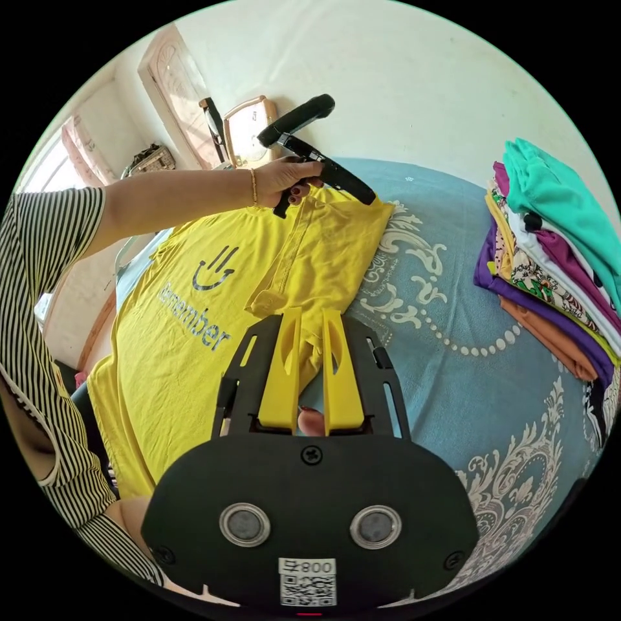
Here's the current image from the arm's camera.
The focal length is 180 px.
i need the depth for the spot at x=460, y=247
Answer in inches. 9.4 inches.
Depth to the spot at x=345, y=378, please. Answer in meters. 0.074 meters.
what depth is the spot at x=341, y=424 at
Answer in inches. 2.3 inches.
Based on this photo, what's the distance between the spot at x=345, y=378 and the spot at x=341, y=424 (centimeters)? 2.0 centimeters.
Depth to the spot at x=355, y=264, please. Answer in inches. 10.2 inches.
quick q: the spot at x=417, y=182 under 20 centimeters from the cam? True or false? False.
